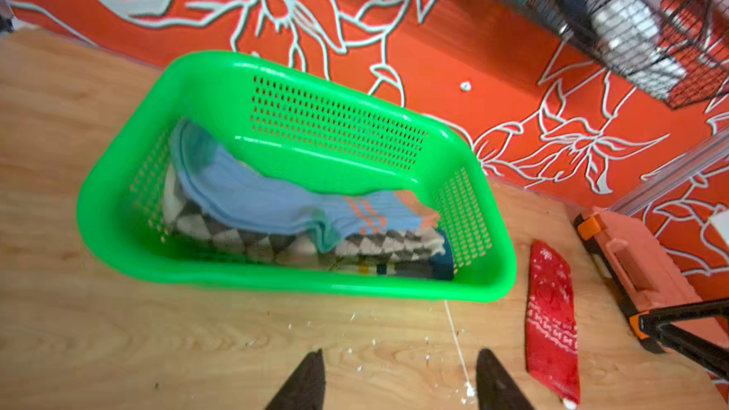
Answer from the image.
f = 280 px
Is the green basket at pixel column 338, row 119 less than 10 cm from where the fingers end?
No
